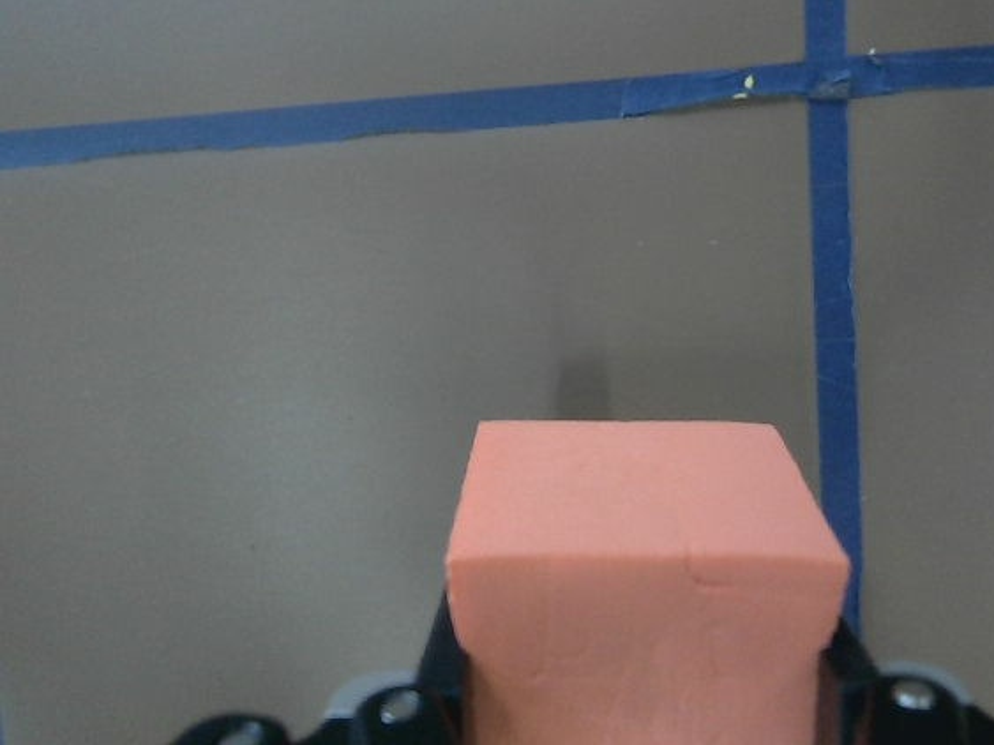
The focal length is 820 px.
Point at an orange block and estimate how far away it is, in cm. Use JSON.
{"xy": [648, 569], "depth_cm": 12.0}
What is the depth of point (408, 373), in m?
0.21
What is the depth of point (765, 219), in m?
0.20
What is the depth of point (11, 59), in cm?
21.5
